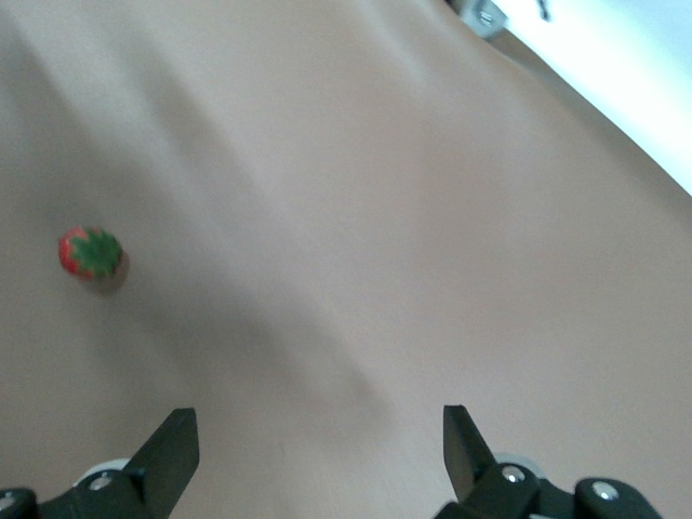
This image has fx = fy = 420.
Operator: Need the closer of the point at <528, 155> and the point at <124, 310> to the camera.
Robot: The point at <124, 310> is closest.
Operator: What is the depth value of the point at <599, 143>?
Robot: The camera is 31.3 centimeters from the point at <599, 143>.
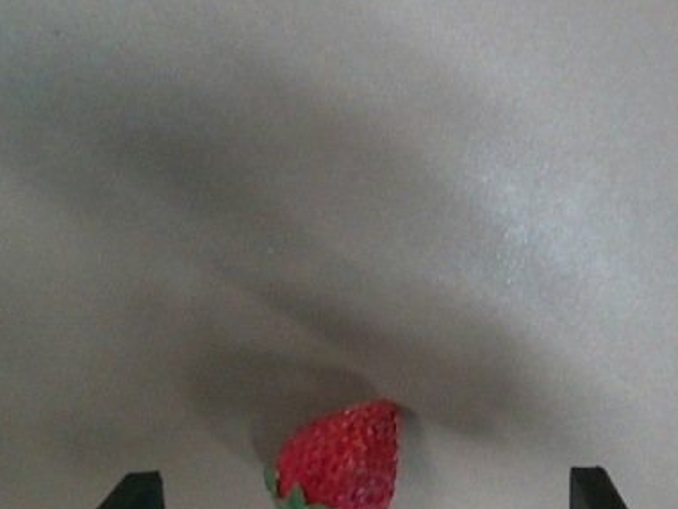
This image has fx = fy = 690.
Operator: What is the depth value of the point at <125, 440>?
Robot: The camera is 18.8 centimeters from the point at <125, 440>.
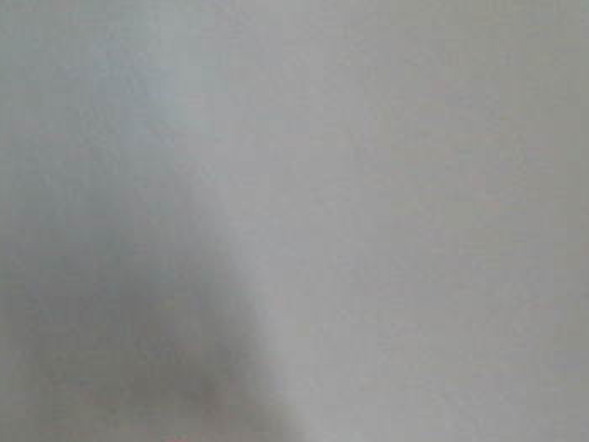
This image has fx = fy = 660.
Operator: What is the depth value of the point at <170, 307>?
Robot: The camera is 22.2 centimeters from the point at <170, 307>.
